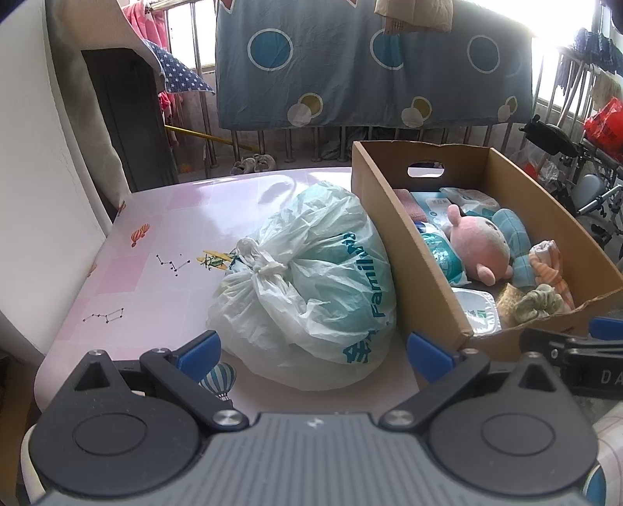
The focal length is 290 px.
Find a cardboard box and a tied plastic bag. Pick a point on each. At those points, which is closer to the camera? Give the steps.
Cardboard box: pixel (429, 310), depth: about 22.0 cm
Tied plastic bag: pixel (303, 306), depth: about 25.1 cm
Comparison: 22.0 < 25.1
Answer: cardboard box
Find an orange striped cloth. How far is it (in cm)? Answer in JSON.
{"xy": [546, 259], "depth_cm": 28.5}
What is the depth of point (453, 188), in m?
0.476
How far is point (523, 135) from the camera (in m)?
1.290
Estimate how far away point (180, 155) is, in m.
1.414
